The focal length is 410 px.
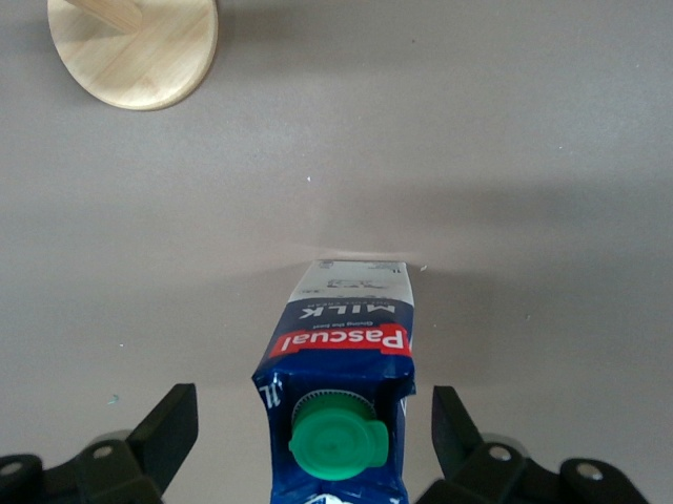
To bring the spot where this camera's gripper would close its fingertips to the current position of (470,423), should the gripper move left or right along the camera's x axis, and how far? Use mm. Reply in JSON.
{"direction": "right", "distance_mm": 50}

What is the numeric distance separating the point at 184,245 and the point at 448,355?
240 millimetres

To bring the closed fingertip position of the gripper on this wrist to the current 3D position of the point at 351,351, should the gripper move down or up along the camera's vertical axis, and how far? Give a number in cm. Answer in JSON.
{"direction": "up", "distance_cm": 2.6}

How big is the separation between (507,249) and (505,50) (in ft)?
0.478

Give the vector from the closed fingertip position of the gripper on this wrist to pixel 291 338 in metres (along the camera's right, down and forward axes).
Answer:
(-0.010, -0.028, 0.006)

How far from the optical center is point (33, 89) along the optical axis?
32.2cm

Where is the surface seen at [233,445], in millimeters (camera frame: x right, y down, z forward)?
(-99, 177, 378)

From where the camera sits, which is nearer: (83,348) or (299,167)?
(299,167)

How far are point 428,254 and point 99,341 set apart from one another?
0.988 ft

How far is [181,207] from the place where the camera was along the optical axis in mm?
333

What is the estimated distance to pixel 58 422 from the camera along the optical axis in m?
0.388

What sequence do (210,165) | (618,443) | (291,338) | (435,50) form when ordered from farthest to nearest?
(618,443) > (210,165) > (435,50) > (291,338)

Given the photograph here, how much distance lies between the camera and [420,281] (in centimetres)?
33.0

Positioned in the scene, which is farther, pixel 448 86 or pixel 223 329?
pixel 223 329

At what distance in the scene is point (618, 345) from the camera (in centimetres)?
32.9

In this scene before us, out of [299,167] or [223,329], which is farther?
[223,329]

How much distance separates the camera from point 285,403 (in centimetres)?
15.0

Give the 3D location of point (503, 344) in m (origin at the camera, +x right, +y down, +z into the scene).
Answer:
(0.135, 0.073, 0.336)

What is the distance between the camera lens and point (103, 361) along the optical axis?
369 mm

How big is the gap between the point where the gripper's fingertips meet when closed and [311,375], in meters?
0.025

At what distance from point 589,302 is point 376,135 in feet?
0.705

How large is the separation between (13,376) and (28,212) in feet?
0.527

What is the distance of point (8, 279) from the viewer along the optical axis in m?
0.359

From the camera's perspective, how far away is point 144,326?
0.358m

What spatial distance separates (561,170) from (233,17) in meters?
0.269

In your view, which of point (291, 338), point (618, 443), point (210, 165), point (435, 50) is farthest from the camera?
point (618, 443)

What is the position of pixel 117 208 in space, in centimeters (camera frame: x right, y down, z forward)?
(-18.5, -4.0, 33.7)
